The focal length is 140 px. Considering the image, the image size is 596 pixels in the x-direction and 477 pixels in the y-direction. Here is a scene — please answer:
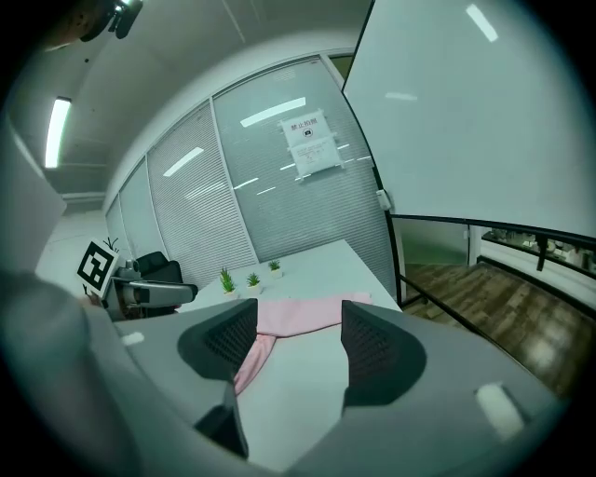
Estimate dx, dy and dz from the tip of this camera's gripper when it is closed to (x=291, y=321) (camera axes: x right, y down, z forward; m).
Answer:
(-0.010, 0.177, 0.227)

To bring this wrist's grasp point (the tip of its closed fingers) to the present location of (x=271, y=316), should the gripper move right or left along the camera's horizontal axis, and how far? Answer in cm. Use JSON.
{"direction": "left", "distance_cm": 6.7}

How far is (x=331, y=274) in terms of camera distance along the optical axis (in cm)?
52.0

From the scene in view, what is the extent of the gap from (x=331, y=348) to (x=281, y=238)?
0.877 m

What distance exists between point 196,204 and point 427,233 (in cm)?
201.9

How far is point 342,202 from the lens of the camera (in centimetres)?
96.6

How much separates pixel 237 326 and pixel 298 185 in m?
0.994

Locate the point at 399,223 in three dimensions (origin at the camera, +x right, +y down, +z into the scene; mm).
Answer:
(694, -73, 844)

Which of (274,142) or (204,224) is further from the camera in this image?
(204,224)

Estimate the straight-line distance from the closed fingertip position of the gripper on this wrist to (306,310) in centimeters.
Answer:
30.5

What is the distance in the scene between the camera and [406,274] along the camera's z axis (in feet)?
4.334

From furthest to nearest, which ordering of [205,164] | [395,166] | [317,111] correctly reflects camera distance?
1. [205,164]
2. [317,111]
3. [395,166]

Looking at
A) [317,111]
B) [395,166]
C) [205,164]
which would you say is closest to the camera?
[395,166]

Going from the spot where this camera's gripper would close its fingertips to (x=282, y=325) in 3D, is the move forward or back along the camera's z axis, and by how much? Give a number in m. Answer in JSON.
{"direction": "forward", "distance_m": 0.210}

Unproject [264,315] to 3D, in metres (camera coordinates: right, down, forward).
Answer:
(-0.097, 0.243, 0.380)

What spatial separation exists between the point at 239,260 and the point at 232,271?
11.2cm

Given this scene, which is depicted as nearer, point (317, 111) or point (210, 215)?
point (317, 111)

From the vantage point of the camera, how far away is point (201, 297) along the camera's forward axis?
676mm

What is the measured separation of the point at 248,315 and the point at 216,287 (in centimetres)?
91.1

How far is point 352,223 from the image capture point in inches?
38.63

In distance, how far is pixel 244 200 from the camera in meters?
1.043

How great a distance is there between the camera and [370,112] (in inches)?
21.93

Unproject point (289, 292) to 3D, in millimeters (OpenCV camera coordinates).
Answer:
(-31, 216, 498)

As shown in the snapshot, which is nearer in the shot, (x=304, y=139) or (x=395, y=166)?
(x=395, y=166)

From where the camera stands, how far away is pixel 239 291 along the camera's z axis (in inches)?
25.05

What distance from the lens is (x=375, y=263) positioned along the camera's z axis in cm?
101.0

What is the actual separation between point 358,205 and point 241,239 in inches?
36.73
